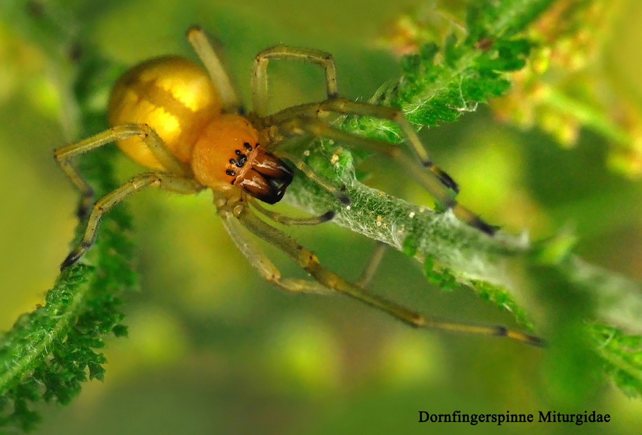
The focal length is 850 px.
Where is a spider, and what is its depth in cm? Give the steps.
Pixel: (250, 161)
Opposite edges: (112, 103), (539, 338)
Span in pixels = sqrt((539 - 112)^2 + (338 - 103)^2) = 487 px
Physical span ≈ 2.6 cm
Depth = focal length * physical span / span in pixels = 850 * 2.6 / 487 = 4.5 cm
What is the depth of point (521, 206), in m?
0.055
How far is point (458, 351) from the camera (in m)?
0.055
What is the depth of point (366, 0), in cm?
5.1
